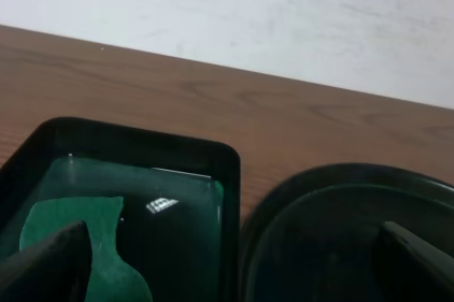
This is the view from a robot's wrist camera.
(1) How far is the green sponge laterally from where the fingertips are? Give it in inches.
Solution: 2.7 to the left
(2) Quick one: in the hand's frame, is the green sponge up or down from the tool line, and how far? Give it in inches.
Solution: 4.6 down
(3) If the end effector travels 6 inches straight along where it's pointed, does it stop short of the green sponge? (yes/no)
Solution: No.
